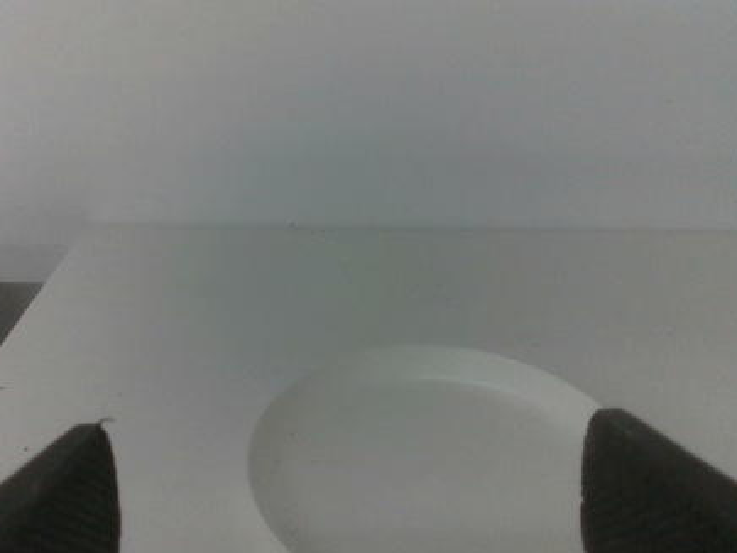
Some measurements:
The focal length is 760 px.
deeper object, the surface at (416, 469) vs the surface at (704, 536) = surface at (416, 469)
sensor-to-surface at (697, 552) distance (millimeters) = 87
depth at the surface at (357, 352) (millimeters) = 432
